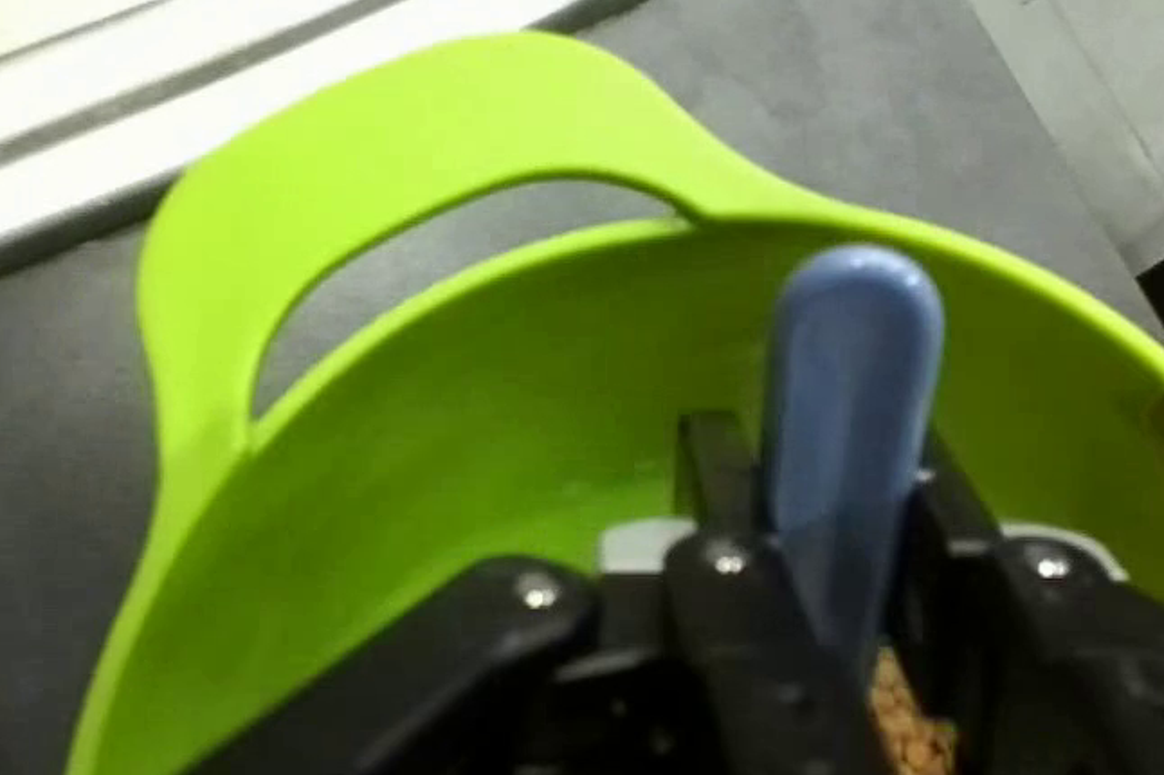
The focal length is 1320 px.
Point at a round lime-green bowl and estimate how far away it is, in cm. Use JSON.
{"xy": [471, 444], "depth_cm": 22.8}
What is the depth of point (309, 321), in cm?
27.9
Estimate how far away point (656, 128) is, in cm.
20.2
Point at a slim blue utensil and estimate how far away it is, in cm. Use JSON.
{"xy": [860, 343], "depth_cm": 14.2}
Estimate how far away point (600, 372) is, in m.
0.23
